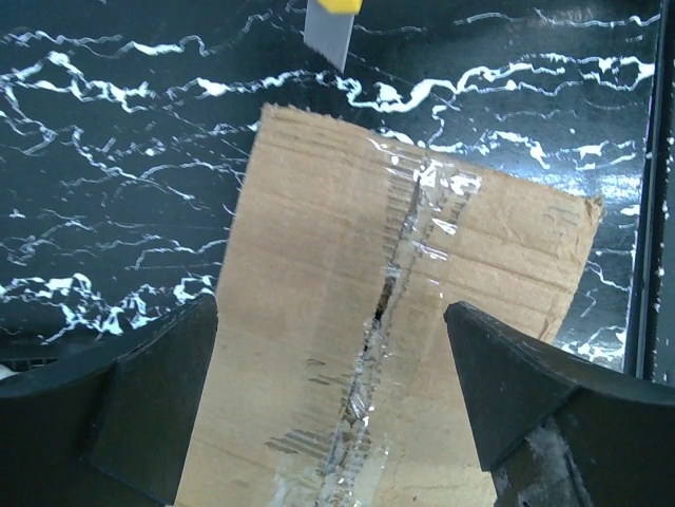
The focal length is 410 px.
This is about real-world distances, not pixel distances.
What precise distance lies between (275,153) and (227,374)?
0.104 meters

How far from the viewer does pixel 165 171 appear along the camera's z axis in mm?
383

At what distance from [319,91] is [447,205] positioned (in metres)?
0.228

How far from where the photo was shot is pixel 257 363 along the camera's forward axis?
190 mm

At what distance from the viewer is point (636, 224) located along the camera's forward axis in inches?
12.54

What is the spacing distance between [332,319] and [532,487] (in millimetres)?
108

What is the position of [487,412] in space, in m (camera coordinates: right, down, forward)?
(0.040, 0.042, 0.111)

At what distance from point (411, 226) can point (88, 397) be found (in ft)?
0.427

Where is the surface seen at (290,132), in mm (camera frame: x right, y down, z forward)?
(-21, -54, 178)

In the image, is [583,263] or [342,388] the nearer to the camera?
[583,263]

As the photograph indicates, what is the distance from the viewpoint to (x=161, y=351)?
0.102 metres

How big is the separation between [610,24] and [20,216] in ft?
1.831

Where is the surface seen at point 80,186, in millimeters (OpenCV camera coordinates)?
(-254, -70, 400)

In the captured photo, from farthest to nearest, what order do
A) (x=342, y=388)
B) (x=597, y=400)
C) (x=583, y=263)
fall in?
1. (x=342, y=388)
2. (x=583, y=263)
3. (x=597, y=400)

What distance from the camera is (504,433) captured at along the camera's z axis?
100mm

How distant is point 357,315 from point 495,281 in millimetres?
60

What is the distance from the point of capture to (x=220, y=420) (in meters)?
0.196

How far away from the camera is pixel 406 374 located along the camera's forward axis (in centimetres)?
18.0

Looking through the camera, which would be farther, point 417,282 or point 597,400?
point 417,282

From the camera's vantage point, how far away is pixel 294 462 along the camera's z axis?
0.192 metres

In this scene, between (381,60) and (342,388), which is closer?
(342,388)

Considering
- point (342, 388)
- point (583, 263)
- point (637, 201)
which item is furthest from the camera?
point (637, 201)

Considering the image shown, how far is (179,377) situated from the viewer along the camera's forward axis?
0.114 metres
